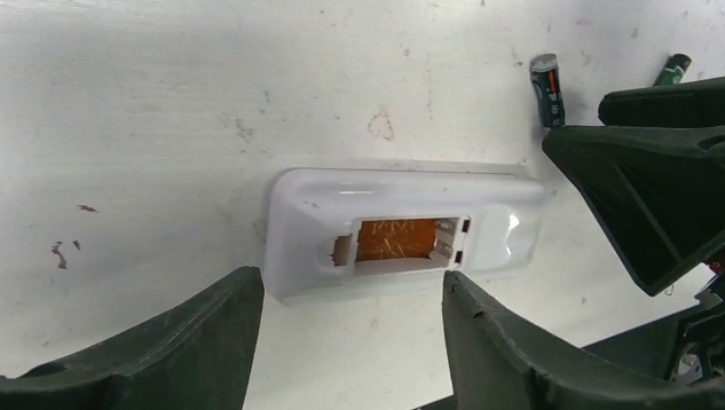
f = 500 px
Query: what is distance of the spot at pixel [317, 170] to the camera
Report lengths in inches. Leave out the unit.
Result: 7.0
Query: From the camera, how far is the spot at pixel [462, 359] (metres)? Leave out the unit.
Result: 0.117
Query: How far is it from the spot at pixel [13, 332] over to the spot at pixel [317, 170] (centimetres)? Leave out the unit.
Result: 10.6
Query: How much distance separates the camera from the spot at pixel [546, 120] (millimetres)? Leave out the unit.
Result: 229
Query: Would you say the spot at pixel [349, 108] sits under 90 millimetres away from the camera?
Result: No
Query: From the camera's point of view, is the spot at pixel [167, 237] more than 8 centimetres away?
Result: Yes
